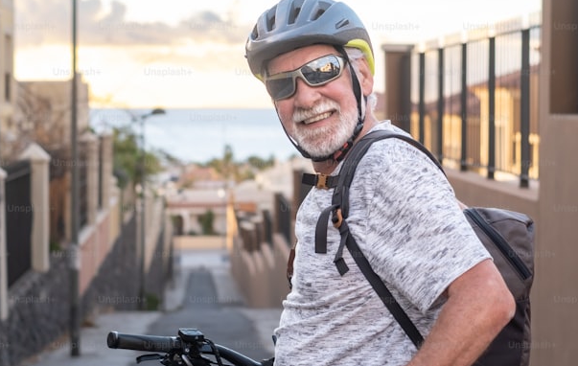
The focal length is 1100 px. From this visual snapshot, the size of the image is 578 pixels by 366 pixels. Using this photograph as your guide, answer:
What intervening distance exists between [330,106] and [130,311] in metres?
33.9

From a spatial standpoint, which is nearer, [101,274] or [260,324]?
[260,324]

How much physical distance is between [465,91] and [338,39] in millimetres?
9120

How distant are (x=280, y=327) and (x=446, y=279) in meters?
0.48

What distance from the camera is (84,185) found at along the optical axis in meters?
28.5

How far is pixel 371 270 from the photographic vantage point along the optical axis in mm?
2264

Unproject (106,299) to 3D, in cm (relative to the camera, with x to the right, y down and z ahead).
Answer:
(-511, 327, 3114)

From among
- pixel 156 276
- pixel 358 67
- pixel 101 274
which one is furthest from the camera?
pixel 156 276

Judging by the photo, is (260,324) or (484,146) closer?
(484,146)

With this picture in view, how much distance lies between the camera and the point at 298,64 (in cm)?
253

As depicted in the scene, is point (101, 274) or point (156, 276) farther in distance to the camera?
point (156, 276)

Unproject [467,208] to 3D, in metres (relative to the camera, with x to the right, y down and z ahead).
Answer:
(0.39, 0.06, 2.43)

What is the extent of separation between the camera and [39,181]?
18.2m

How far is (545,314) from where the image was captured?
25.9 ft

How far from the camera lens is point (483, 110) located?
10.8m

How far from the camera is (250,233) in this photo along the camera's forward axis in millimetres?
45158

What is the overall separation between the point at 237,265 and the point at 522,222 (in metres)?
55.3

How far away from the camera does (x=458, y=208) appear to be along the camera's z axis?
2.25 m

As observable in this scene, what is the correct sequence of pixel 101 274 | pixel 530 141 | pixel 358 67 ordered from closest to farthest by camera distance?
pixel 358 67
pixel 530 141
pixel 101 274

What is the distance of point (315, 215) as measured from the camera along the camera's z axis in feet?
7.86

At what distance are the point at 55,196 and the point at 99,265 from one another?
239 inches

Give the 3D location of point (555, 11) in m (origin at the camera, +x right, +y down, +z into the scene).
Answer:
(1.99, -1.28, 8.16)

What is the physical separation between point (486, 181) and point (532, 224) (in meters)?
7.97
